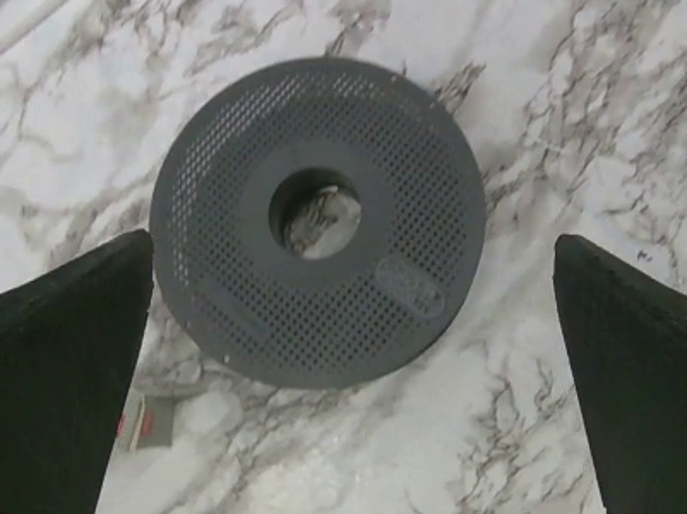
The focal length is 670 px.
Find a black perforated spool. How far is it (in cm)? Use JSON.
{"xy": [286, 319], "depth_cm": 37.9}
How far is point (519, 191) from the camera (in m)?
0.457
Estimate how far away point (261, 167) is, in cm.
40.7
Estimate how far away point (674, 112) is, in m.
0.464
